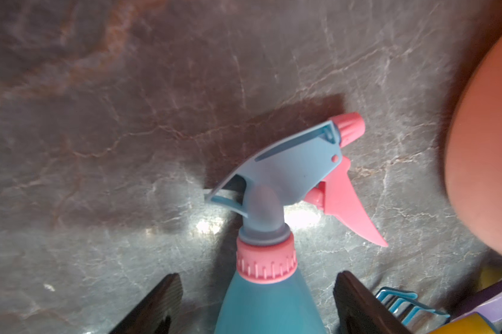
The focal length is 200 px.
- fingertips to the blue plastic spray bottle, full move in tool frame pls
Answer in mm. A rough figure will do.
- 5 mm to the right, 0 mm down, 2 mm back
